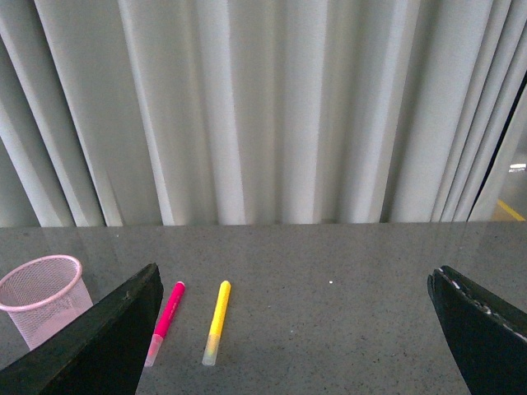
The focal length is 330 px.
Prompt: Suppose a bug flipped the camera feed horizontally. Would the pink pen located at 166,316 then show up to the right or left of the cup located at 41,304?
Response: Left.

Prompt: Which direction, right or left, do you sweep the cup located at 41,304 to get it closer to the gripper, as the camera sees it?
Response: Right.

Prompt: Hit the pink pen located at 166,316 from its left side, as seen in the image: would it move toward the picture's middle?
Response: Yes.

